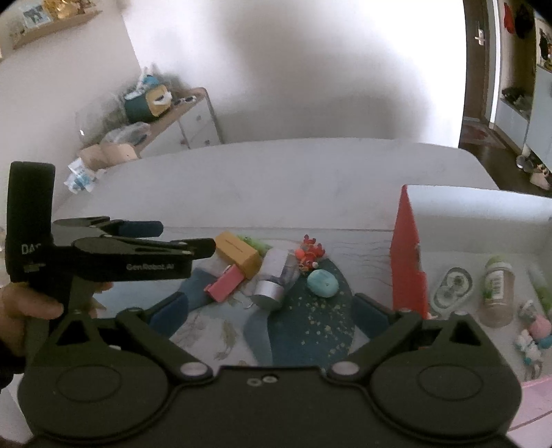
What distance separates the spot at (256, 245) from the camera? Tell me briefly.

Around 33.7 centimetres.

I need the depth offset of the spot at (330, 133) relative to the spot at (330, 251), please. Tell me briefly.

Roughly 76.3 centimetres farther from the camera.

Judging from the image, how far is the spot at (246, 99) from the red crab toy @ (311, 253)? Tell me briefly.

It comes to 96.5 centimetres.

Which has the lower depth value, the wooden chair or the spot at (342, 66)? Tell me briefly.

This photo doesn't show any wooden chair.

